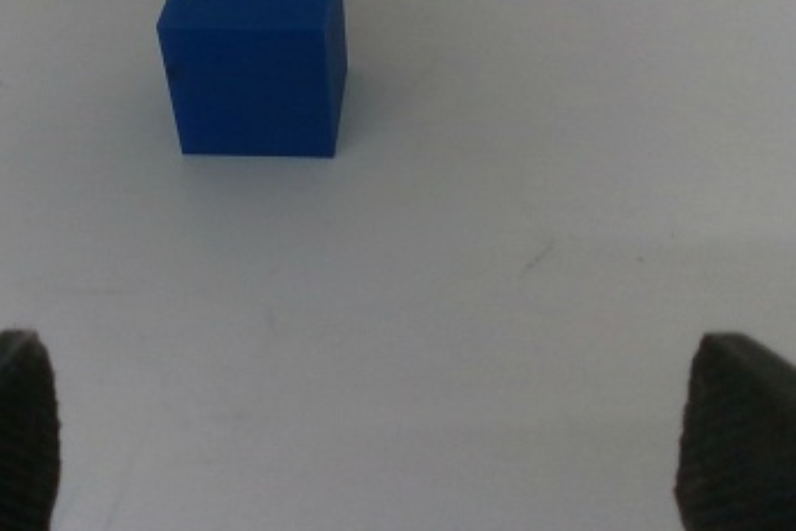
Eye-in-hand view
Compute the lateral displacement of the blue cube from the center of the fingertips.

1.0 in left

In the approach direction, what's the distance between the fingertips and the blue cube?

7.9 in

